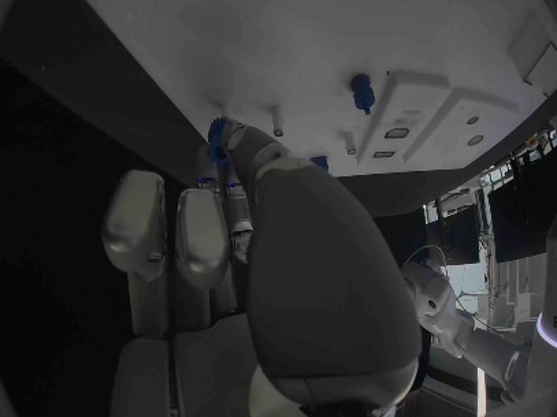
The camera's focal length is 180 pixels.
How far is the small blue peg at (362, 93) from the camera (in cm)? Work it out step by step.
Real size ~ 2.4 cm
Opposite edges: (357, 73), (367, 113)
Apparent size = sqrt((367 - 357)**2 + (113 - 73)**2) = 41 px
Distance from the camera = focal length * real size / apparent size = 180 * 2.4 / 41 = 10.5 cm
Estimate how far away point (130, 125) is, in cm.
14.0
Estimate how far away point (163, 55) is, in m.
0.09
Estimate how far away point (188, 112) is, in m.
0.14
